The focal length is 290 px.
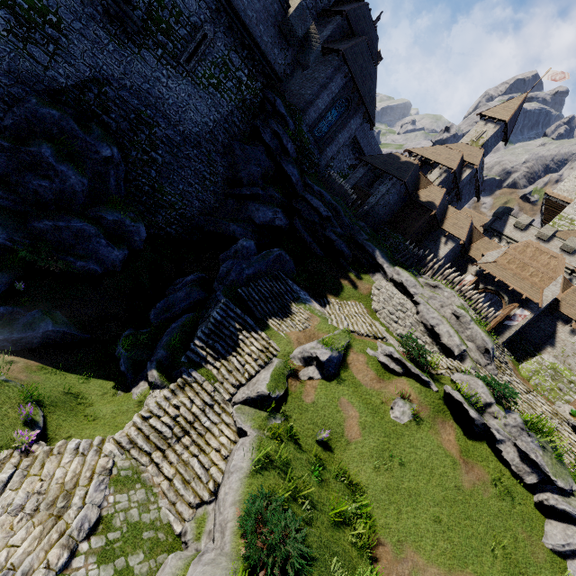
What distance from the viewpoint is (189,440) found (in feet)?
34.9

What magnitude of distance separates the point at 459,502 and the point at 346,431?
189 inches

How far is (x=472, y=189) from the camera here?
3741 cm

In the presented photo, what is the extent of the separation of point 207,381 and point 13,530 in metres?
6.66

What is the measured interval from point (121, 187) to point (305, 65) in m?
14.8

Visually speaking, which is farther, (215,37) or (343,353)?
(215,37)

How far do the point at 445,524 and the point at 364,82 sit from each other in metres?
28.4

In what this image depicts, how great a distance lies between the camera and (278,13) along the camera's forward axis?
1734 cm

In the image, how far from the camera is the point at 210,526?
8.73 metres

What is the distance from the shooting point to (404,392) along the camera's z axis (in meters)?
14.3

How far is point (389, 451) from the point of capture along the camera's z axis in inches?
480

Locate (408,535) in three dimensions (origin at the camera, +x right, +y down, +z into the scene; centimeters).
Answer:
(418, 863, 1002)

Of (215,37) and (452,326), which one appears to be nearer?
(215,37)

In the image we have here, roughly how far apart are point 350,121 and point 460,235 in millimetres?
15837

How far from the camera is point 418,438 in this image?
1288cm

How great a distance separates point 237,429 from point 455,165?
116 ft

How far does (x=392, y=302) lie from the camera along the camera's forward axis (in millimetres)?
22453

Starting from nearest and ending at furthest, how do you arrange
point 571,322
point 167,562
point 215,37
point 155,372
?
point 167,562 → point 155,372 → point 215,37 → point 571,322

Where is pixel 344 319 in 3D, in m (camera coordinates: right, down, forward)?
(3.80, 2.16, 19.44)

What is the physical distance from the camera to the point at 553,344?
25.1 meters

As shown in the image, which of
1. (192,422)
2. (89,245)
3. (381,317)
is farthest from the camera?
(381,317)

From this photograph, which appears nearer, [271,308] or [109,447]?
[109,447]

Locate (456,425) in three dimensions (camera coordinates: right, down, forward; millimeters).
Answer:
(7974, 6486, 13609)
